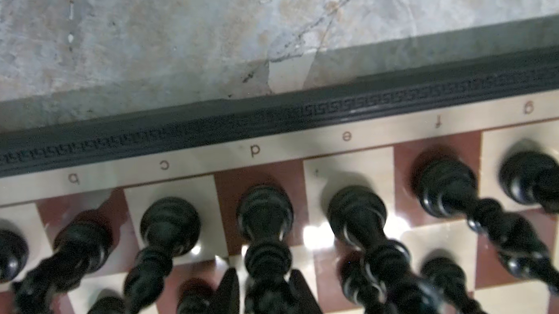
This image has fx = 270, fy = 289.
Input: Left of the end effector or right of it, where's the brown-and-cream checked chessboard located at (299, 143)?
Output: right
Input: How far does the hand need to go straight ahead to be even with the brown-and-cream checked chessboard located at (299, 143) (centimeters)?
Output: 1.8
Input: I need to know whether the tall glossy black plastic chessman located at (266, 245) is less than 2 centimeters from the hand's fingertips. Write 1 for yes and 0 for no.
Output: 0
